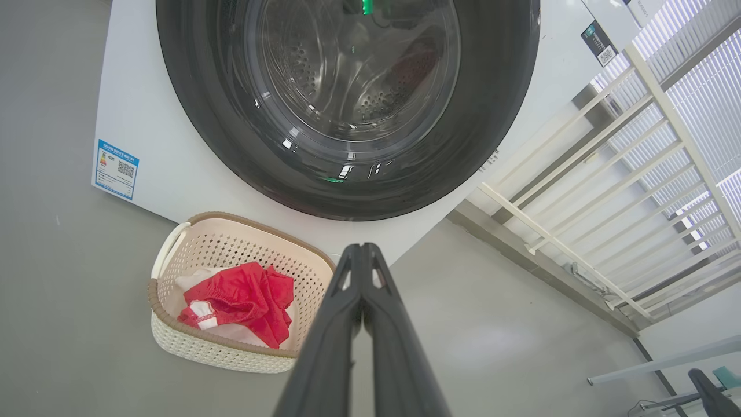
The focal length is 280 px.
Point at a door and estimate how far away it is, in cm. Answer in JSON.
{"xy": [347, 87], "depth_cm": 44.8}
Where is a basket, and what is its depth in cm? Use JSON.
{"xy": [219, 350], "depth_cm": 36.8}
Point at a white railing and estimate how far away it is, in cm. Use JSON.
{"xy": [608, 191], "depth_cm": 150.6}
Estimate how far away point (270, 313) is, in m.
0.452
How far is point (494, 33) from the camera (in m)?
0.341
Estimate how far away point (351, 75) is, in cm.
43.6
